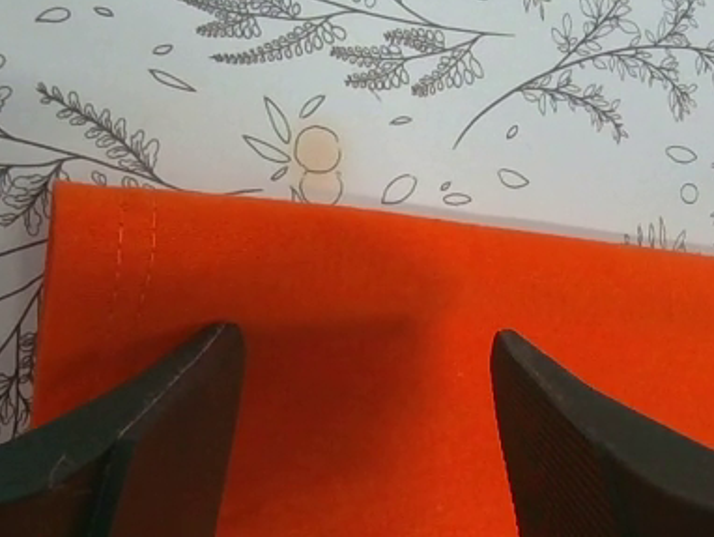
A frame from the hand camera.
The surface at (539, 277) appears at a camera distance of 18 centimeters.
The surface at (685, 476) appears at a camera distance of 8 centimeters.
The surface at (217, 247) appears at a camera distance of 15 centimeters.
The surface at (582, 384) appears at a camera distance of 11 centimeters.
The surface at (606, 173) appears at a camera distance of 19 centimeters.
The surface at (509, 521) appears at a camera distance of 18 centimeters.
